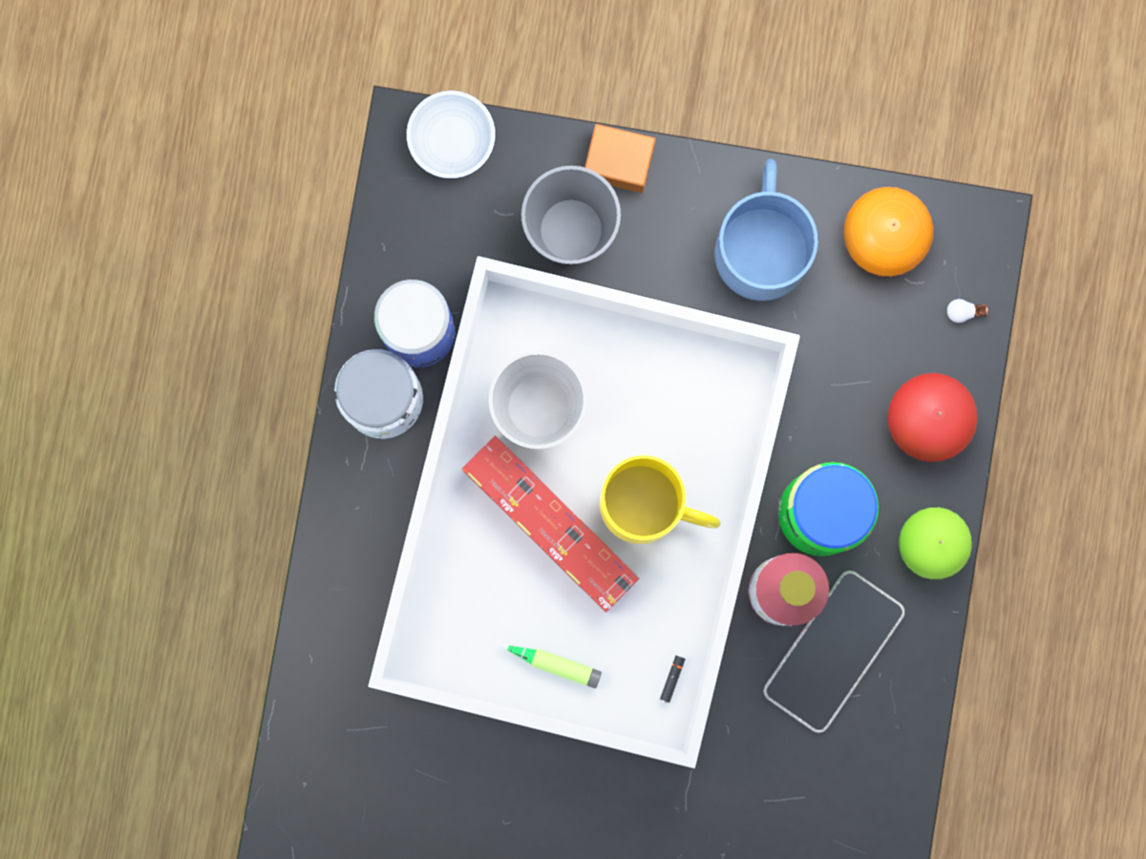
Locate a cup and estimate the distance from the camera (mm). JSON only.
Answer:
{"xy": [570, 214], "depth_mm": 2325}

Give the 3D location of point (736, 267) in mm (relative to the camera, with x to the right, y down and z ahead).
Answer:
(153, -151, 2321)

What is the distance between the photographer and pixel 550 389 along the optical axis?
2.309 meters

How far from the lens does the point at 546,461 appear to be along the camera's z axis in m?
2.307

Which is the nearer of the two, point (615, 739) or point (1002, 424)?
point (615, 739)

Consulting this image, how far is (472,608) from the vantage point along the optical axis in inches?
90.40

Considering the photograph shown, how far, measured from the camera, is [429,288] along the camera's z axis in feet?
7.219

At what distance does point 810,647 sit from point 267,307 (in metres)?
1.052

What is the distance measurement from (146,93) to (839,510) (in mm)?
1300

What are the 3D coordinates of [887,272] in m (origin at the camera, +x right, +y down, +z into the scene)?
(0.289, -0.144, 2.277)

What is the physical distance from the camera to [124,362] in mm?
3074

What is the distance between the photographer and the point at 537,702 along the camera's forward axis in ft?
7.510

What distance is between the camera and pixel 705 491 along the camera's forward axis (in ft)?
7.562

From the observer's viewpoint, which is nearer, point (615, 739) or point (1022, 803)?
point (615, 739)

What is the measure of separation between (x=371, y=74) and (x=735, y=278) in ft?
3.240

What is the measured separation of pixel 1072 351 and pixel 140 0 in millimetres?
1243

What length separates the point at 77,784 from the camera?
3032mm

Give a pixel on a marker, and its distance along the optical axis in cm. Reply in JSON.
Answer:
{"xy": [557, 665], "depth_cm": 227.5}
